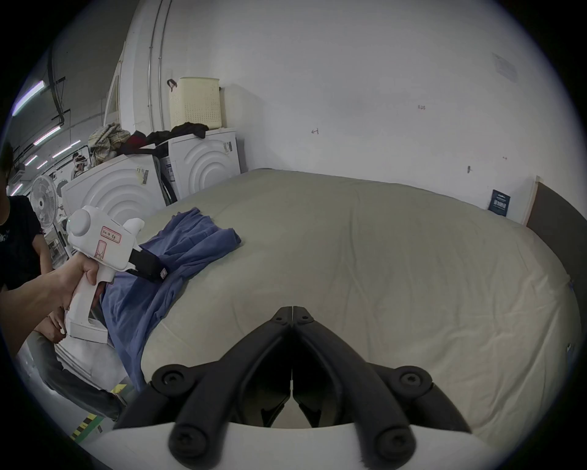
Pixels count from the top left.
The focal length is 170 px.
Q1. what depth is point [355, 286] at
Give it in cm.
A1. From the viewpoint of this photo, point [355, 286] is 28.3 cm away.

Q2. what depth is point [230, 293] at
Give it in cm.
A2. From the viewpoint of this photo, point [230, 293] is 28.6 cm away.

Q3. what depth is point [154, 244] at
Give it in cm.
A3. From the viewpoint of this photo, point [154, 244] is 42.5 cm away.

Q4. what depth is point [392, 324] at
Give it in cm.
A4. From the viewpoint of this photo, point [392, 324] is 21.0 cm away.

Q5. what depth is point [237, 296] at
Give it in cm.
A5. From the viewpoint of this photo, point [237, 296] is 28.1 cm away.

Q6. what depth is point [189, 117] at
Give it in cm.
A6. From the viewpoint of this photo, point [189, 117] is 91.9 cm away.

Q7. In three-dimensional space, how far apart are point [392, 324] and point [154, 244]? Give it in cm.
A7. Point [392, 324] and point [154, 244] are 62.5 cm apart.

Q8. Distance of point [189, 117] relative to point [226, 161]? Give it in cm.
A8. Point [226, 161] and point [189, 117] are 46.4 cm apart.

